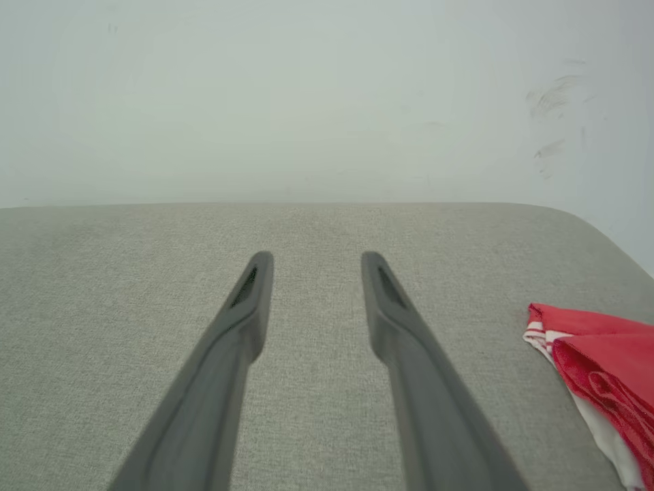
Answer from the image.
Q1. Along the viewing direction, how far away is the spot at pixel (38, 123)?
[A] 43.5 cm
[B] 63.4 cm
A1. [B]

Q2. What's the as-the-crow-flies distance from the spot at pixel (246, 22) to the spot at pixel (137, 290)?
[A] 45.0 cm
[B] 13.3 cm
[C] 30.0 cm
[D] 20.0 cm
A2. [A]

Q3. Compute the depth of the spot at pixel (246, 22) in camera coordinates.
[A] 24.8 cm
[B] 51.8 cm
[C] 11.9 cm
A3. [B]

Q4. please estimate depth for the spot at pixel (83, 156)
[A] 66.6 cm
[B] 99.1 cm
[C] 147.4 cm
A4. [A]

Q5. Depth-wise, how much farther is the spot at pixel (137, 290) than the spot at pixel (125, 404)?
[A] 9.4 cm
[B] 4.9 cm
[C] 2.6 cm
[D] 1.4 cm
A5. [A]

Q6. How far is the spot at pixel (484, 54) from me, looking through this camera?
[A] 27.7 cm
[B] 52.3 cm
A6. [B]

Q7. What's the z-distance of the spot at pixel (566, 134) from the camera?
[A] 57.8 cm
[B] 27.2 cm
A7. [A]

